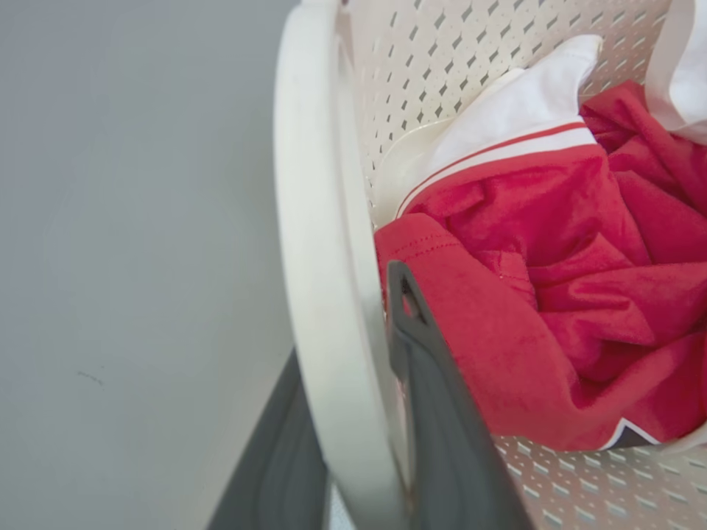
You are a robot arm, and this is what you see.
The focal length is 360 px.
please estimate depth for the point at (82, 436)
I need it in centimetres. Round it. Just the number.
29
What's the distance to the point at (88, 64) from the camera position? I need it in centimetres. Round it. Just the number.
32
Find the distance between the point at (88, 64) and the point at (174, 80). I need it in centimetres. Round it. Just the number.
8
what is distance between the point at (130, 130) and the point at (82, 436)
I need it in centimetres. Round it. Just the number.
26
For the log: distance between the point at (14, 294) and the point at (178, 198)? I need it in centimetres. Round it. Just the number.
16
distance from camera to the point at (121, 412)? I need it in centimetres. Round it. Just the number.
29
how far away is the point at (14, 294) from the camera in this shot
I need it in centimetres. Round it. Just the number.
30
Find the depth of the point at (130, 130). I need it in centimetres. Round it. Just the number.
32
